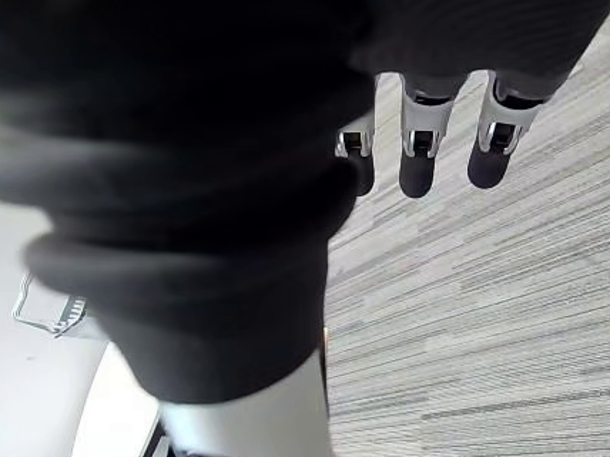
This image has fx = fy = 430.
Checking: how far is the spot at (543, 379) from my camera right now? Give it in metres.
0.554 m
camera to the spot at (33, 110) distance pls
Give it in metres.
0.054 m
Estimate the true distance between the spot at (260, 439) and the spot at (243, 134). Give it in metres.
0.052 m
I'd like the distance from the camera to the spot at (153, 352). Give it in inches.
2.7 in
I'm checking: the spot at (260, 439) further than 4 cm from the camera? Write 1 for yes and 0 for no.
1
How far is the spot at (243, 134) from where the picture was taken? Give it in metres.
0.056 m
